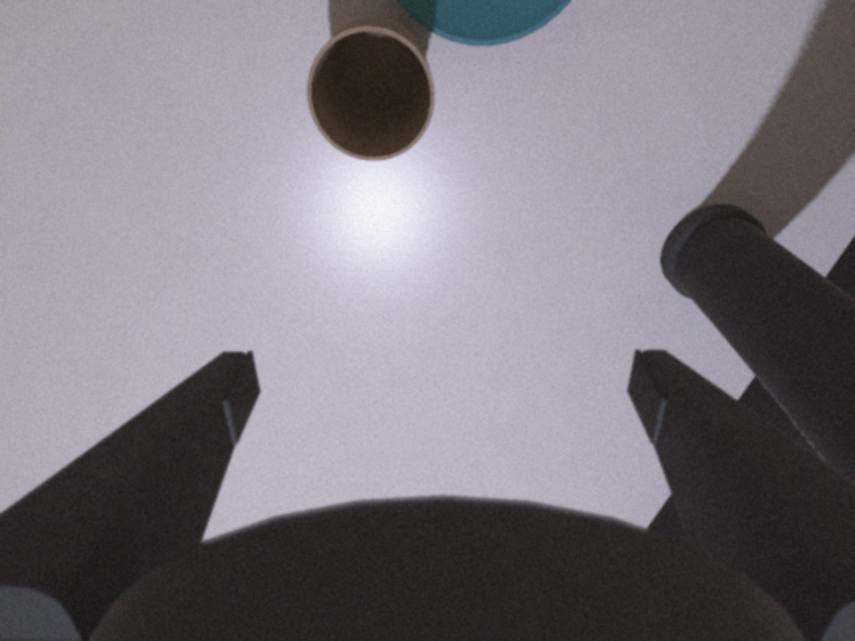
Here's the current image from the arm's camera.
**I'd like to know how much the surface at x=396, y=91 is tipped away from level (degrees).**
0°

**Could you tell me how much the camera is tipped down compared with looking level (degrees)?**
58°

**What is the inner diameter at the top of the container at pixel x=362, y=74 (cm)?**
6.9 cm

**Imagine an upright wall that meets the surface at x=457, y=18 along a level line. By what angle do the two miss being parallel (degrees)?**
59°

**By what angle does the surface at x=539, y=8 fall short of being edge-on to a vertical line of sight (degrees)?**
58°

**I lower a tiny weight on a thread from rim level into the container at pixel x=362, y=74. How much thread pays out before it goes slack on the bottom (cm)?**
11.9 cm

